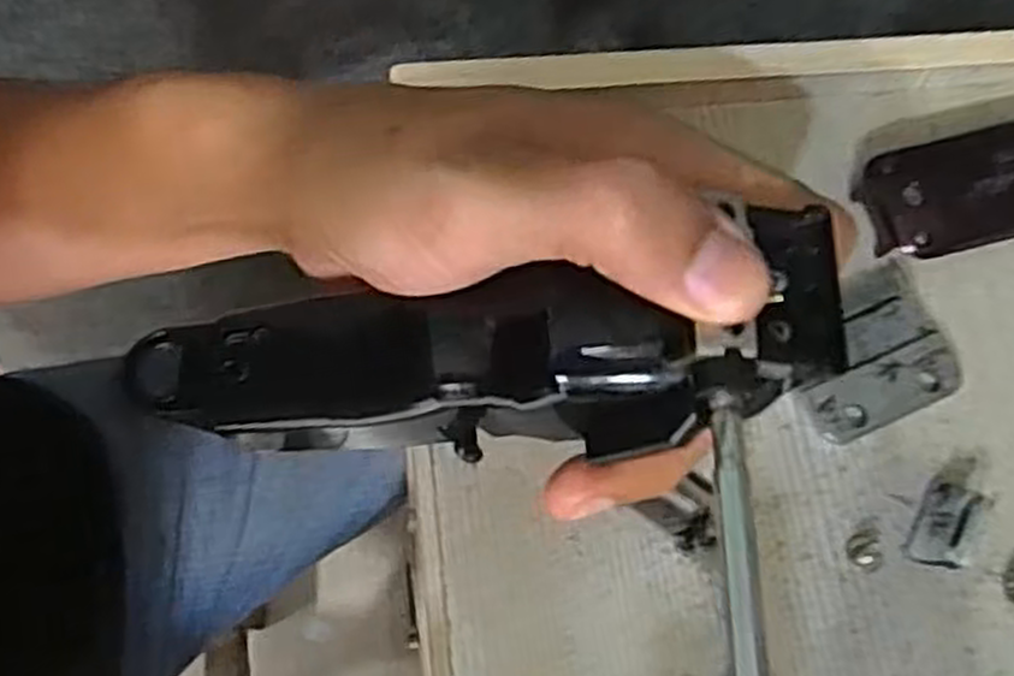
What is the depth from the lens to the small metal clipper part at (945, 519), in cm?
24.4
